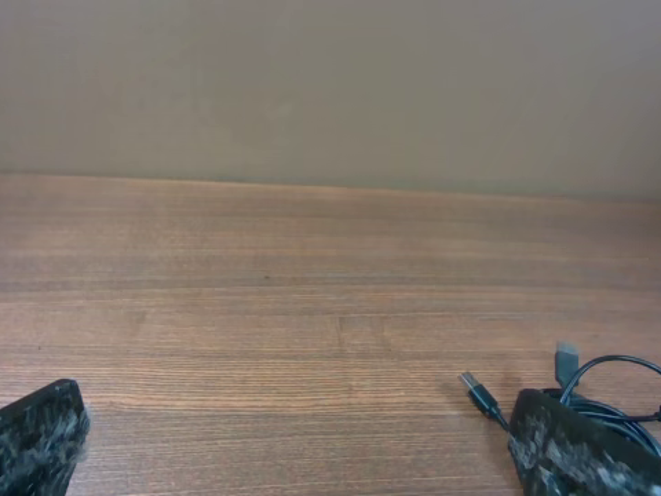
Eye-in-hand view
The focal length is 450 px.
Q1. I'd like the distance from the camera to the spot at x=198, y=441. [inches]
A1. around 10.7 in

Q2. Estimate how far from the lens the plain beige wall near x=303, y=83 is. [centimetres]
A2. around 57.2 cm

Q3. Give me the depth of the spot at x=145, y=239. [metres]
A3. around 0.466 m

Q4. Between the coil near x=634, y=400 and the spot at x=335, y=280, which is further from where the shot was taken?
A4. the spot at x=335, y=280

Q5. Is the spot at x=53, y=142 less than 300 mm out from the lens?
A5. no

